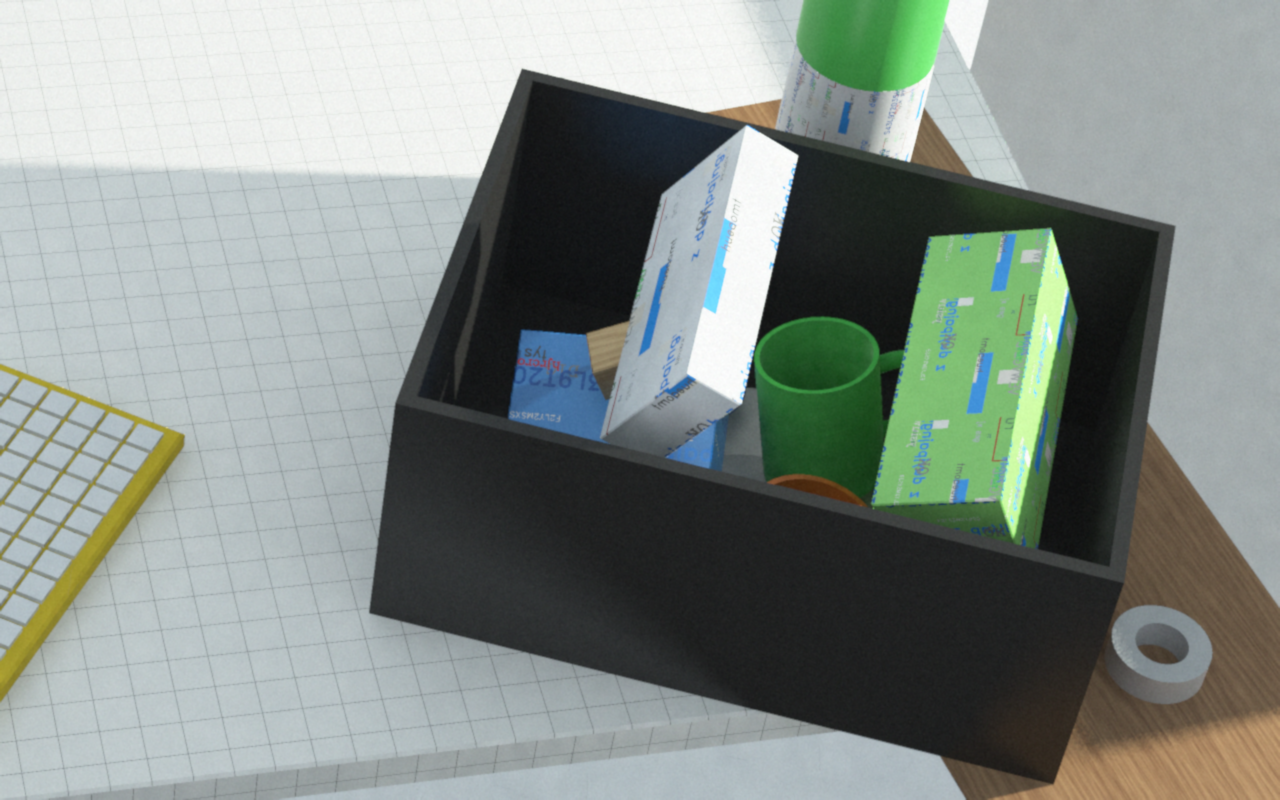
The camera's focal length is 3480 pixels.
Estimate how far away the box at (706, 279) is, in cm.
198.6
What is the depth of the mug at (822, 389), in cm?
207.0
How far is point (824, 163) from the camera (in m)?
2.07
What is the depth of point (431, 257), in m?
2.20
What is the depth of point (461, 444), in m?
1.88
